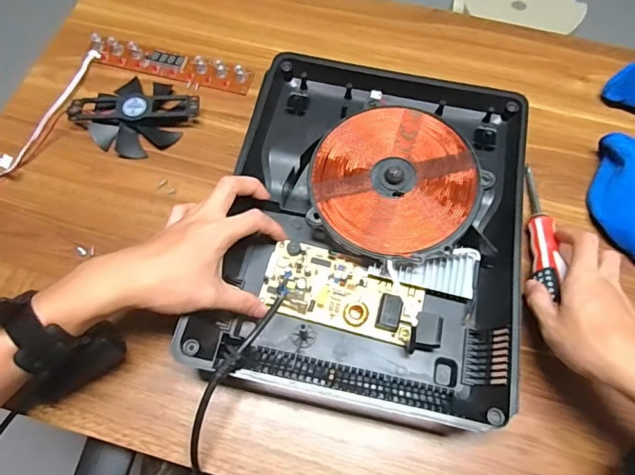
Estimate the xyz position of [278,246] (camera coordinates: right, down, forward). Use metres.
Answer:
(-0.037, 0.009, 0.451)

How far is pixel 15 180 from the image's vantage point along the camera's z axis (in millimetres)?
502

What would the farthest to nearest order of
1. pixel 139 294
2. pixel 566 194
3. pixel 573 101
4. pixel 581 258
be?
pixel 573 101, pixel 566 194, pixel 581 258, pixel 139 294

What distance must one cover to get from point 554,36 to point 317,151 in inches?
15.83

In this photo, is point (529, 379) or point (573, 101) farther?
point (573, 101)

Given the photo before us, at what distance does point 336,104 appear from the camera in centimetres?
51.9

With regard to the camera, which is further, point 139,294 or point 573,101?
point 573,101

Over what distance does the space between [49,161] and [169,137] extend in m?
0.13

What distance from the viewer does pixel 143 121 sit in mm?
521

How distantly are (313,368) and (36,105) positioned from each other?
0.46m

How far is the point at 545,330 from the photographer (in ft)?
1.24

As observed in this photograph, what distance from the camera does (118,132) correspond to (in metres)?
0.52

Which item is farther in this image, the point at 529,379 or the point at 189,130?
the point at 189,130

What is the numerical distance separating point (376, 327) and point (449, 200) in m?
0.13

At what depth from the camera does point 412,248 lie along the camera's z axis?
0.41m

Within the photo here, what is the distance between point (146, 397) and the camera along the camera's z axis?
0.41 metres

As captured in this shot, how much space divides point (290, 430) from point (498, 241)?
26.2 cm

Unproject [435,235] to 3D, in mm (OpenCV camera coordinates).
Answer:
(105, -1, 418)

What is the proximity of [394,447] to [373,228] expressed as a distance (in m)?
0.19

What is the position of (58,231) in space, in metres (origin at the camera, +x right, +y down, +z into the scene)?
(-0.264, -0.006, 0.479)

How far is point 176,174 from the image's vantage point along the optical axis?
51.1 centimetres

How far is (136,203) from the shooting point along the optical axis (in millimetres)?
498

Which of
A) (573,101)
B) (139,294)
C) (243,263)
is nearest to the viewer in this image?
(139,294)
